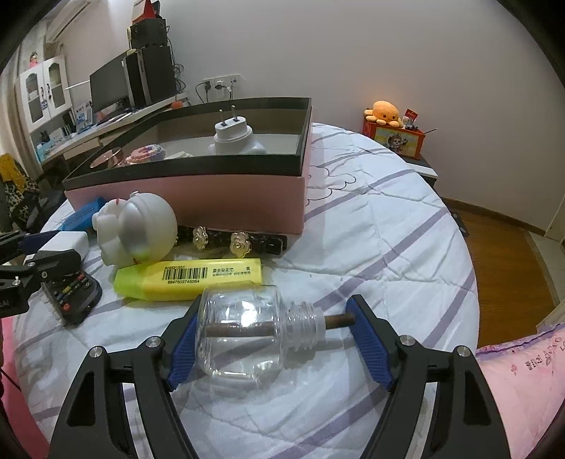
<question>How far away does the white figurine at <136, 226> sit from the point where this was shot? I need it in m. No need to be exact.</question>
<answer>0.11 m</answer>
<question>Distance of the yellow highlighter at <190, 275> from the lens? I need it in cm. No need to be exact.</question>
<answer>12 cm</answer>
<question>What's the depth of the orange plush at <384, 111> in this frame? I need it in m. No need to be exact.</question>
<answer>0.83 m</answer>
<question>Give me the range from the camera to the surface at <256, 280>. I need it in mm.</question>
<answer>116 mm</answer>
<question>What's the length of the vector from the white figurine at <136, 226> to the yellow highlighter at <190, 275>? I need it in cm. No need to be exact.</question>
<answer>5 cm</answer>
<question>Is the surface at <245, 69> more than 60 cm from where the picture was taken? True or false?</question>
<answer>true</answer>
